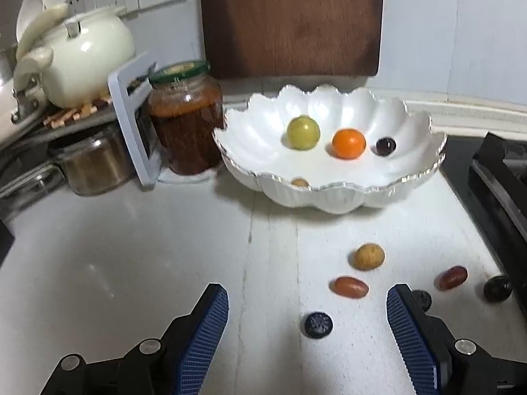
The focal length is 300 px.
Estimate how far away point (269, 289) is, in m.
0.256
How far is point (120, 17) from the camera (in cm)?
34.3
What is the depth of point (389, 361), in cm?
20.1
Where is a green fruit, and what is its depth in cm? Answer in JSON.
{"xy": [303, 133], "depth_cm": 39.6}
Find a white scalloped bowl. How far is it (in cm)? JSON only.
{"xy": [255, 155], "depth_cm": 39.4}
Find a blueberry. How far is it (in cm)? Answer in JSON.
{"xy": [316, 322], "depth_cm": 21.6}
